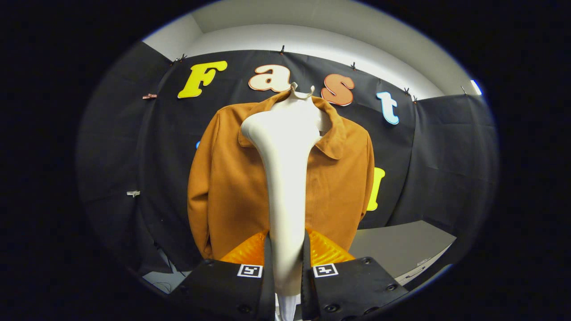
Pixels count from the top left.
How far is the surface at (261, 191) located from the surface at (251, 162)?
2.8 inches

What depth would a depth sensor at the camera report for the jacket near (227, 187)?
11.1 inches

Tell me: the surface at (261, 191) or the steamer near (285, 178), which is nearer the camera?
The steamer near (285, 178)

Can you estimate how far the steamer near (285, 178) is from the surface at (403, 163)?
41.4 inches

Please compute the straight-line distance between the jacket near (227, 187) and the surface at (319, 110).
11.4 inches

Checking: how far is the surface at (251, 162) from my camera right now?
11.5 inches

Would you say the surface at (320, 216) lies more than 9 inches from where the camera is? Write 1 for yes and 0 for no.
1

